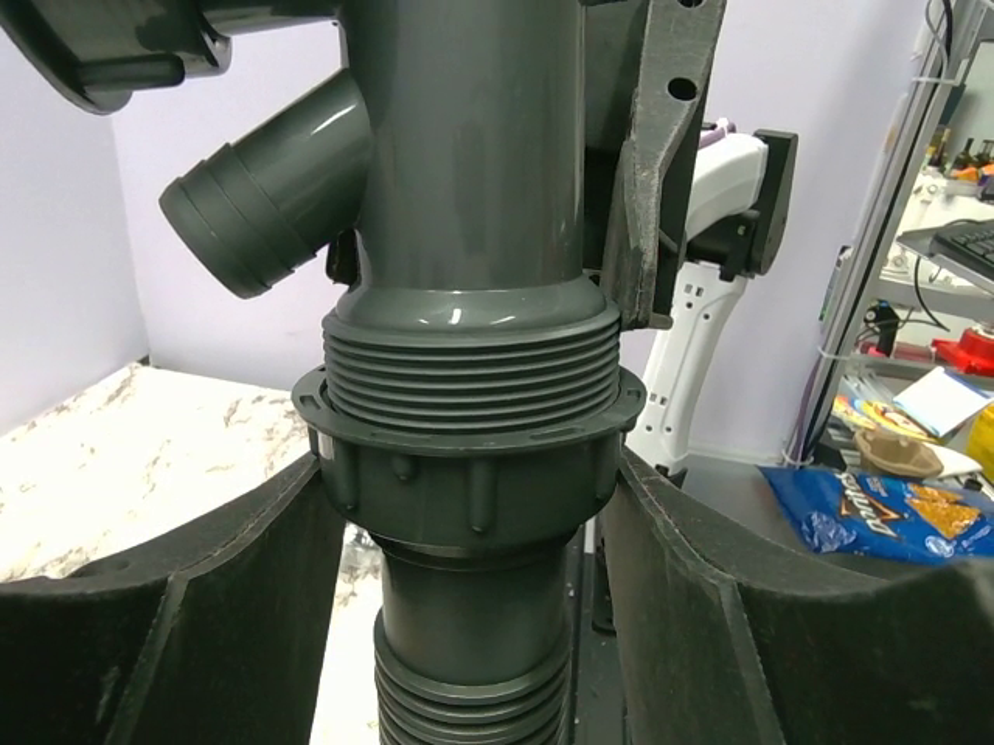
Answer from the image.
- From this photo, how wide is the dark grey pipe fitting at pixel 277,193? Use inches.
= 0.8
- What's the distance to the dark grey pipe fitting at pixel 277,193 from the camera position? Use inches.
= 3.9
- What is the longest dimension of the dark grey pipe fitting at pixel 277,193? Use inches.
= 1.4
